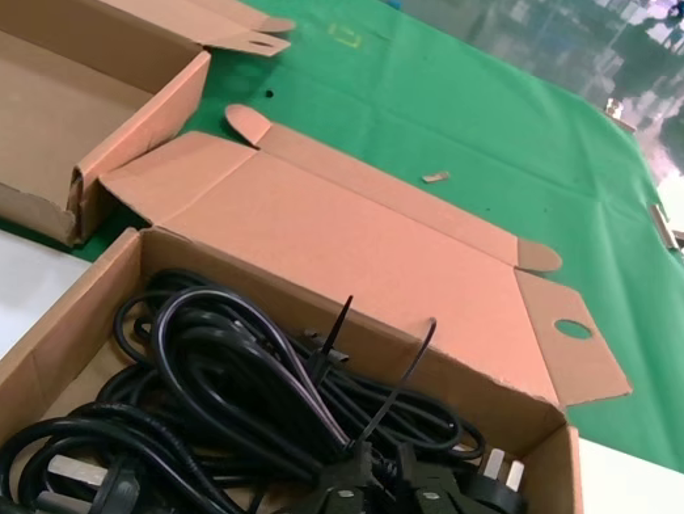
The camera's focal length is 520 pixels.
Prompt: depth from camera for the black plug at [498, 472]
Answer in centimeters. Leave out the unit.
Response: 25.1

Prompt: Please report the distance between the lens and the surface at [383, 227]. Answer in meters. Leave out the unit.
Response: 0.385

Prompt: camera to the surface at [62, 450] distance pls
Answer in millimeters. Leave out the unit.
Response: 199

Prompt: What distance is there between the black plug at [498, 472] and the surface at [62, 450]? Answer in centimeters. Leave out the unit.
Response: 19.6

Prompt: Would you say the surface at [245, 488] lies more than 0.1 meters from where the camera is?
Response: Yes

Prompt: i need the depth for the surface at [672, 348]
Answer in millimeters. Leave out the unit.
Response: 441

